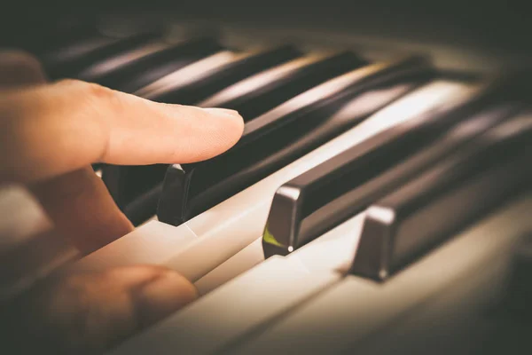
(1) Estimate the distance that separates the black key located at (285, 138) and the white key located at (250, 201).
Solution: roughly 2.3cm
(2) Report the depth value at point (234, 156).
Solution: That's 25.2cm.
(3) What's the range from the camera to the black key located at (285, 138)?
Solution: Maybe 26.0cm.
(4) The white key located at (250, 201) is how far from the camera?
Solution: I'd estimate 24.5cm.
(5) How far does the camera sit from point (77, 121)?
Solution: Roughly 21.0cm.
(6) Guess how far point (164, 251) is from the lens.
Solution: The camera is 23.0cm from point (164, 251).
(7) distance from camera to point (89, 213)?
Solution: It's roughly 23.9cm from the lens.
